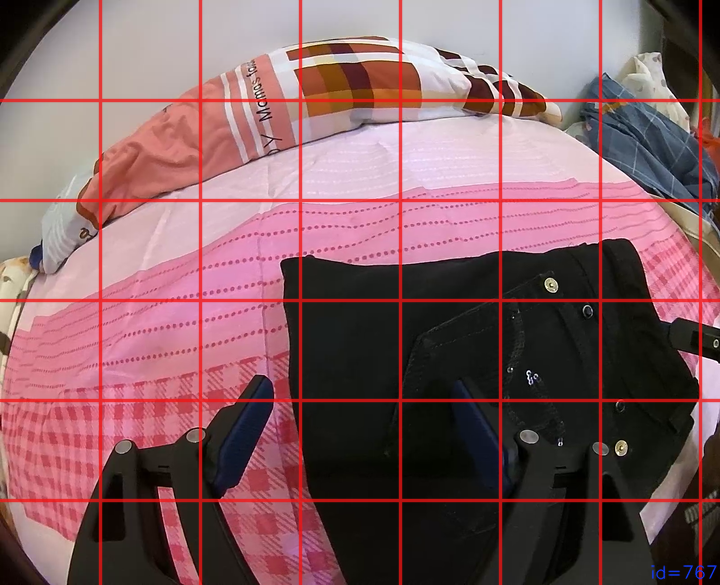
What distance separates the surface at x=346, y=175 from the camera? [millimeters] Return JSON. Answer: {"answer_mm": 267}
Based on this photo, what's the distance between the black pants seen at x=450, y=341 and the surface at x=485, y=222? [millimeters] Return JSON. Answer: {"answer_mm": 146}
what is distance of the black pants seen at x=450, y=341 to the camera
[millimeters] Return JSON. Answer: {"answer_mm": 127}
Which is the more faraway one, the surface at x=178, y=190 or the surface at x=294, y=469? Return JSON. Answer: {"answer": "surface at x=178, y=190"}
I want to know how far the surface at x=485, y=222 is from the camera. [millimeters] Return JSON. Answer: {"answer_mm": 220}
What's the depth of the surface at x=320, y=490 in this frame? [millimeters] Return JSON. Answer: {"answer_mm": 108}
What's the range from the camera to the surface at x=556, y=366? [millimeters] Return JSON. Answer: {"answer_mm": 117}
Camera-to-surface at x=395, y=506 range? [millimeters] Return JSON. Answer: {"answer_mm": 99}
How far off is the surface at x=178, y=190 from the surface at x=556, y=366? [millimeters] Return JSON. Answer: {"answer_mm": 434}
